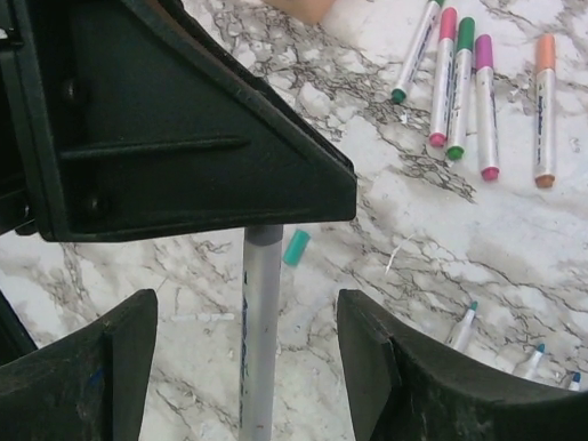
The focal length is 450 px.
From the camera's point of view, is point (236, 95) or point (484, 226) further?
point (484, 226)

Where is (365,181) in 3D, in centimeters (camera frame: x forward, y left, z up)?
(38.7, -6.0, 3.3)

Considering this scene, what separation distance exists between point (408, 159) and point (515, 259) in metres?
0.11

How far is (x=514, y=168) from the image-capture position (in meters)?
0.36

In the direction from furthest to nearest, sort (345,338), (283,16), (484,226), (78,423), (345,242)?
(283,16) > (345,242) > (484,226) > (345,338) > (78,423)

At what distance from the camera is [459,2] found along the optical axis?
1.331ft

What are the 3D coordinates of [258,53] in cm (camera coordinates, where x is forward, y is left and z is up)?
(45.2, 3.6, 16.6)

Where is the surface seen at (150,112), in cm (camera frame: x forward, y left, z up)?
(12.0, 3.9, 2.9)

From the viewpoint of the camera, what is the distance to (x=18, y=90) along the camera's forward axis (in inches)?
4.11

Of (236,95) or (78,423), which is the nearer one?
(78,423)

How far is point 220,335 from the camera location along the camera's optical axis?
38.7cm

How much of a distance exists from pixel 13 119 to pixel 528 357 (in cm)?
33.9

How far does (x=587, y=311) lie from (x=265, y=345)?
27.4 centimetres

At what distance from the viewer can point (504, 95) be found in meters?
0.37

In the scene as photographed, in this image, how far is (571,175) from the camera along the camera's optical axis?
1.130 ft

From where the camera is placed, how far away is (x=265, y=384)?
150 mm

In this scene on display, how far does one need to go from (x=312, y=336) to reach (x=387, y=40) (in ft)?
0.89

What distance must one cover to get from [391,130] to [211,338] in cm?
23.7

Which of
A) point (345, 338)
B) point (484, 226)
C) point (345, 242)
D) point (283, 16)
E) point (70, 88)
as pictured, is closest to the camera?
point (70, 88)

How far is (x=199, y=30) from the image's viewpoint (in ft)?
0.45

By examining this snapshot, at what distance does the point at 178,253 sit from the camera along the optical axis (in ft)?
1.38
